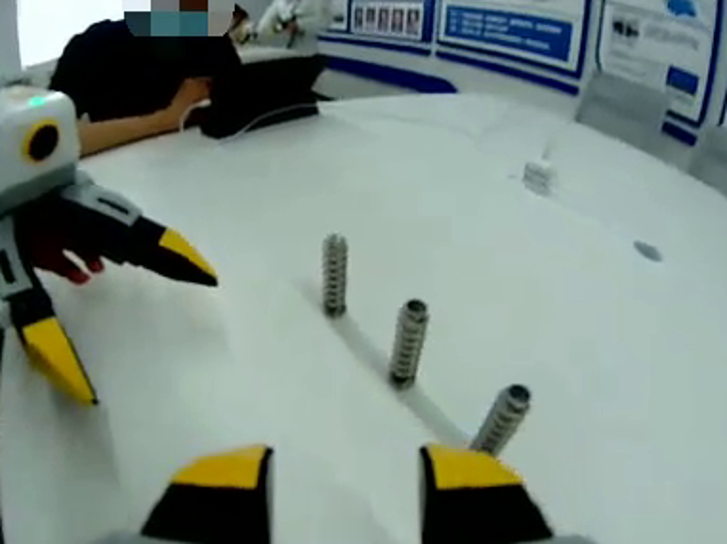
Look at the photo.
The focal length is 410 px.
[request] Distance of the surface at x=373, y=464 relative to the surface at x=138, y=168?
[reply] 50 centimetres.
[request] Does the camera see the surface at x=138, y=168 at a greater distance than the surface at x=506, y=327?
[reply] Yes.
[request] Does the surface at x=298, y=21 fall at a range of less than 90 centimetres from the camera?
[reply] No.
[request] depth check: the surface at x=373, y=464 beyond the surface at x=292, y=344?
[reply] No.
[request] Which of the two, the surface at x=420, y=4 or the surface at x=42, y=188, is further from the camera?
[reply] The surface at x=420, y=4.
